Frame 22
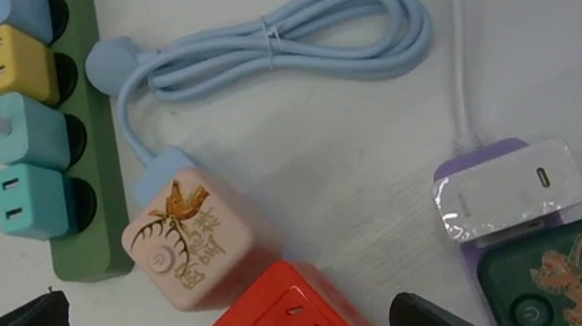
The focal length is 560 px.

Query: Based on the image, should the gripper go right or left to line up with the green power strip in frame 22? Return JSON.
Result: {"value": "left"}
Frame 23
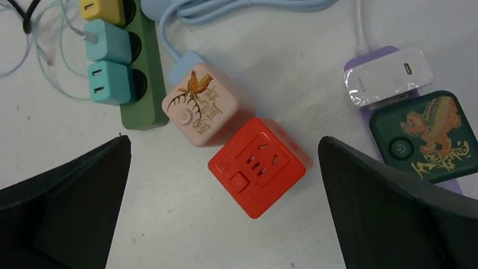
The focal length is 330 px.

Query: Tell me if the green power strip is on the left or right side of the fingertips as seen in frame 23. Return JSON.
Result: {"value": "left"}
